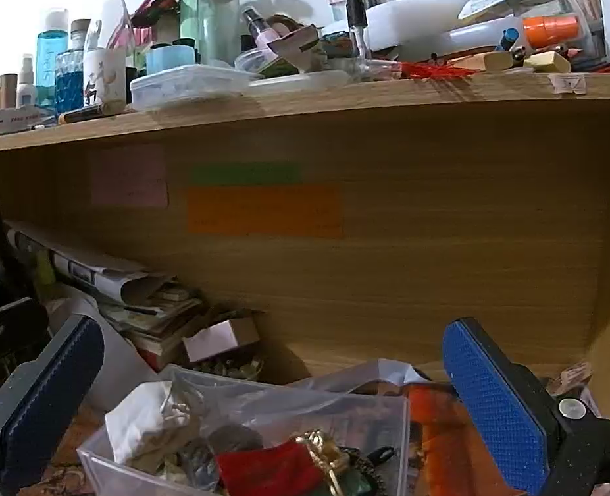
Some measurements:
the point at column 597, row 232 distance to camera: 37.4 cm
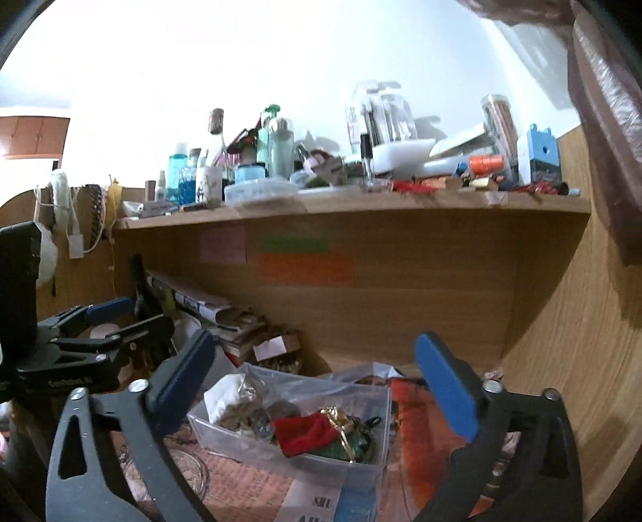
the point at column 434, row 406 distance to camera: 35.3 cm
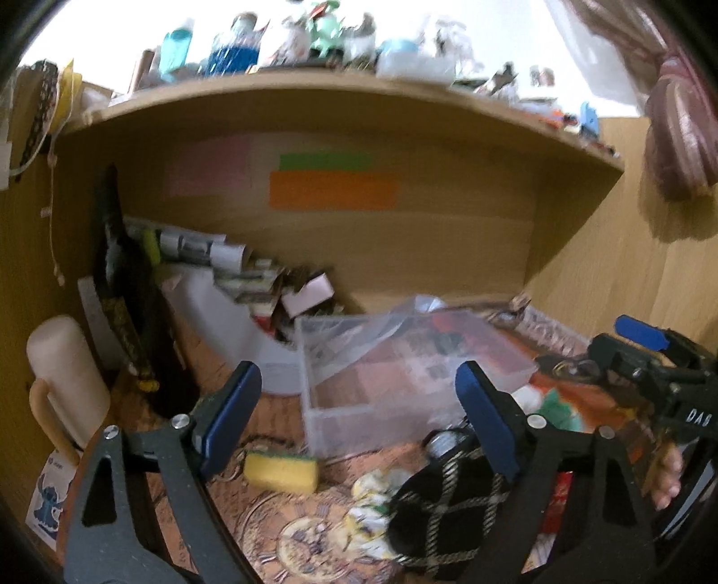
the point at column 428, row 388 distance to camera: 33.4 cm
